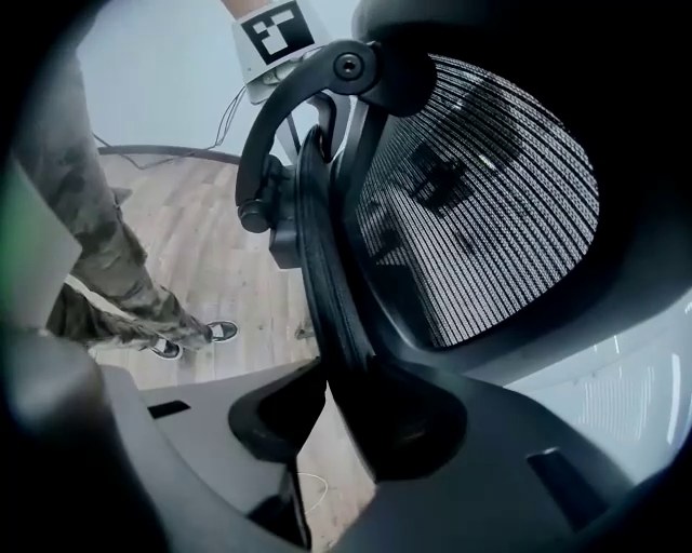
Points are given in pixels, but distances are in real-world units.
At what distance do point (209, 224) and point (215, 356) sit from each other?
2.695ft

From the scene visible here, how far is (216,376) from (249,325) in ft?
0.99

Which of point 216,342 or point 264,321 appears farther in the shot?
point 264,321

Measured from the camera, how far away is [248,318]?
782 millimetres

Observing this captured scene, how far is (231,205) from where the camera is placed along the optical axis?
101.0 cm

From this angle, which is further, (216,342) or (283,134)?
(216,342)

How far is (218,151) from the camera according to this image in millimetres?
1016

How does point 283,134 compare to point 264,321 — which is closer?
point 283,134

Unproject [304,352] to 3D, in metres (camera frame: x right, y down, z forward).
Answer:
(-0.242, 0.440, 0.854)

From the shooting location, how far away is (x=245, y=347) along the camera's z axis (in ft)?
2.34

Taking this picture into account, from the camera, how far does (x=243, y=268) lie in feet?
2.90

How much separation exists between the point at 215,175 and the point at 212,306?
1.13m

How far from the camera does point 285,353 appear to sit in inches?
31.51

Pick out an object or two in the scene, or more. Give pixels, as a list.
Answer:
- mesh (487,193)

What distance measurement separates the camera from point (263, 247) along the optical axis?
39.64 inches

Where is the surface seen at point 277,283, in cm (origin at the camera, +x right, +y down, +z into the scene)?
(-42.9, 5.4, 95.5)

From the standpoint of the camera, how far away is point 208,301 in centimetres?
69.9

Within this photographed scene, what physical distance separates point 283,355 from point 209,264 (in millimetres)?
674
